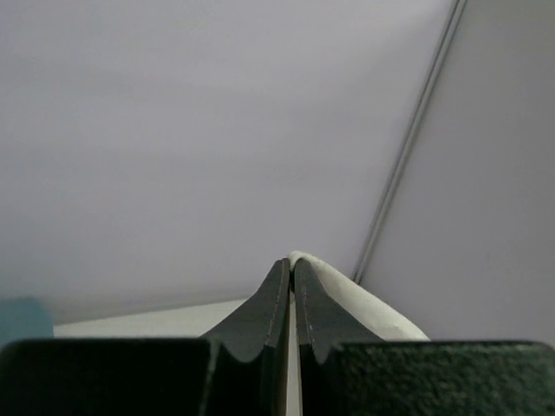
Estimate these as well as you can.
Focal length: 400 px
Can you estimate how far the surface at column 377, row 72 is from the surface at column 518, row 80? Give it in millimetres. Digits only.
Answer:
334
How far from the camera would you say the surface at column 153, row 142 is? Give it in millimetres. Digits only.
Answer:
834
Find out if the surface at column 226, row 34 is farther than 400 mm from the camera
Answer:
Yes.
